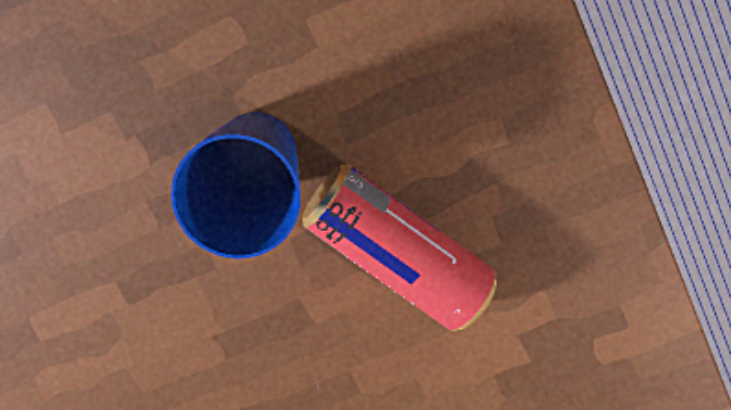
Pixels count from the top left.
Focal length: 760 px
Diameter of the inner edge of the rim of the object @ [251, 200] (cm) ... 7
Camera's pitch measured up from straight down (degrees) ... 19
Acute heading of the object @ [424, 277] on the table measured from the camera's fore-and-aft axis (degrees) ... 50
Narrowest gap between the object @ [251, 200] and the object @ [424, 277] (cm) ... 2
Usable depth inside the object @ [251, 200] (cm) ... 10
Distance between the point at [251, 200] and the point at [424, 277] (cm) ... 13
